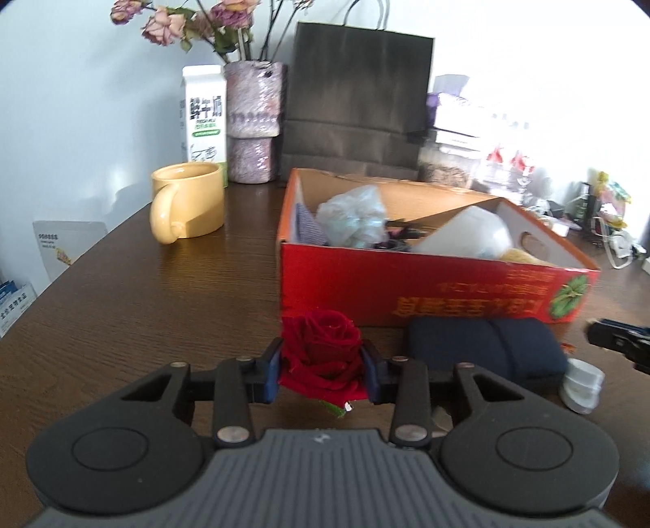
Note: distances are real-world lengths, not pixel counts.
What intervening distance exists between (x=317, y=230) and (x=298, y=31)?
1.356ft

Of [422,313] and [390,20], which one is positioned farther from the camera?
[390,20]

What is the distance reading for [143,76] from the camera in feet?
1.71

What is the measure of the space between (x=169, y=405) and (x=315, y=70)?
551 millimetres

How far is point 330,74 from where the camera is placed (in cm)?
45.7

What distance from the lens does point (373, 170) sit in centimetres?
53.7

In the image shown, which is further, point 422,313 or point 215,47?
point 215,47

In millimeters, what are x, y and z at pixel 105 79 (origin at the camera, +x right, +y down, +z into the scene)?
(-560, -495, 511)

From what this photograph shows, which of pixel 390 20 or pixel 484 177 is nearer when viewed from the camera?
pixel 390 20

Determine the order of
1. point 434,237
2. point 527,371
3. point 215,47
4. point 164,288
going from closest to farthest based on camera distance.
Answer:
1. point 527,371
2. point 164,288
3. point 434,237
4. point 215,47

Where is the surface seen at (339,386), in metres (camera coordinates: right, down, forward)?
(0.007, 0.050, 0.125)

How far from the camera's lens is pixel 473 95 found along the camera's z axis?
1.750 feet

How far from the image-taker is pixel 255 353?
0.21 m

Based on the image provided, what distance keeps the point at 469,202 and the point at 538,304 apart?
0.23 m

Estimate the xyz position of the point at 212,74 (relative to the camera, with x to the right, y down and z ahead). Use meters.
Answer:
(-0.194, -0.344, 0.426)

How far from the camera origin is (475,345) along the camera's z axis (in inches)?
7.30

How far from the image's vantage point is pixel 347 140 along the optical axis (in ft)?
1.69

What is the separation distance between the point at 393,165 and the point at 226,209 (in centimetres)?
30.6

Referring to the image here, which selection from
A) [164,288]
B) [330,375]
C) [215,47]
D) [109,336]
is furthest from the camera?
[215,47]

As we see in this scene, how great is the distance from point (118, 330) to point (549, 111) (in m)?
0.92

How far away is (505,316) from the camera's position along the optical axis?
0.24 m

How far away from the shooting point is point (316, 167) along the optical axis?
539 mm

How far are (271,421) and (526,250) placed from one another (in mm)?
383
